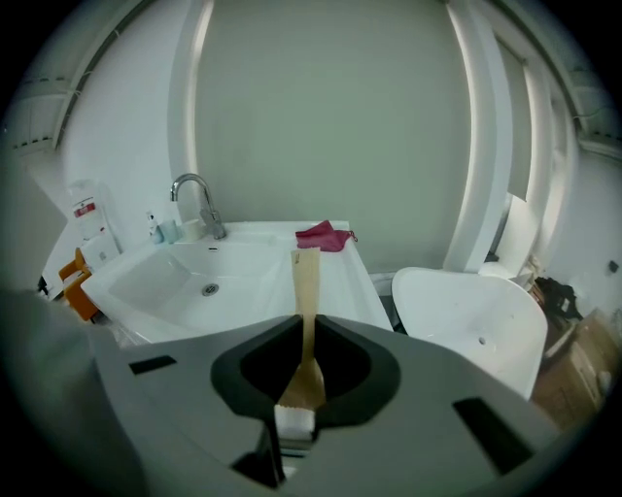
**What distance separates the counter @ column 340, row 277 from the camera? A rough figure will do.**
about 34 cm

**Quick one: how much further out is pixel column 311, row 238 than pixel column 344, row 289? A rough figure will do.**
about 22 cm

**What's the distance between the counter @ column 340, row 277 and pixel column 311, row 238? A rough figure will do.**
about 21 cm

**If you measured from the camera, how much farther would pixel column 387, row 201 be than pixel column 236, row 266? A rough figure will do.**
about 17 cm

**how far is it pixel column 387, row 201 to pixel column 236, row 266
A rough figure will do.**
about 75 cm

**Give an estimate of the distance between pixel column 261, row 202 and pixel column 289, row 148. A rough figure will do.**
about 29 cm

